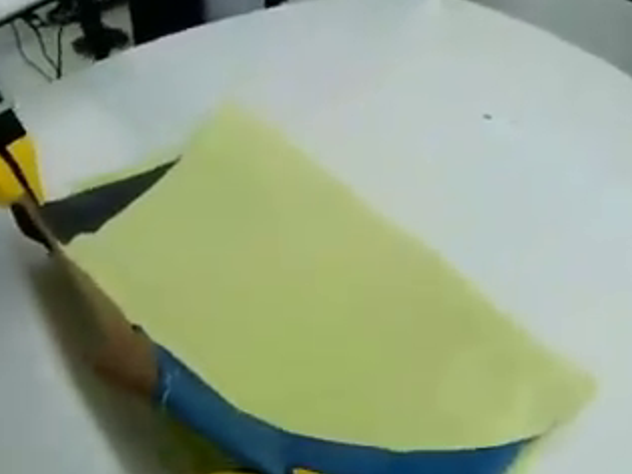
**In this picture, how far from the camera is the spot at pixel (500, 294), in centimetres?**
26.9 cm.

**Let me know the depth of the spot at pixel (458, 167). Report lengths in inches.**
Depth: 14.4 in.

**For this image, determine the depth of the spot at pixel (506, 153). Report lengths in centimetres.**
Depth: 39.4 cm.

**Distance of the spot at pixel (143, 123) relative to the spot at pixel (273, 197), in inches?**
Somewhere around 7.5 in.

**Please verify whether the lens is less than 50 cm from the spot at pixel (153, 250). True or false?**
true

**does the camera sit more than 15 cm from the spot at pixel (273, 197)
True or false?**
true

